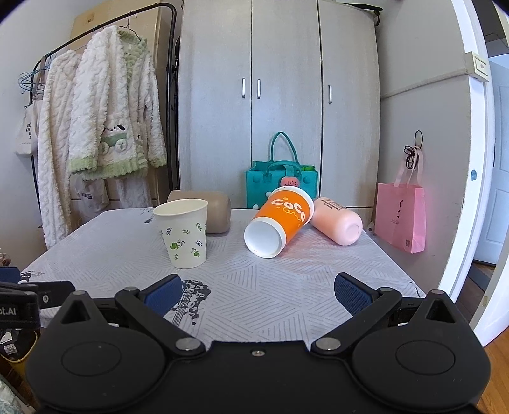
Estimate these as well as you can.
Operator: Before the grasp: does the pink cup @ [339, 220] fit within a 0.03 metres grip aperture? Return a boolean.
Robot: false
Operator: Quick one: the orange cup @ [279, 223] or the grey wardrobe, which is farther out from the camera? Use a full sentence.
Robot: Between the grey wardrobe and the orange cup @ [279, 223], the greater distance from the camera belongs to the grey wardrobe.
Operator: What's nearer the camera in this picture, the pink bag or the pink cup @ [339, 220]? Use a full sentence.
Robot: In the depth comparison of the pink bag and the pink cup @ [339, 220], the closer one is the pink cup.
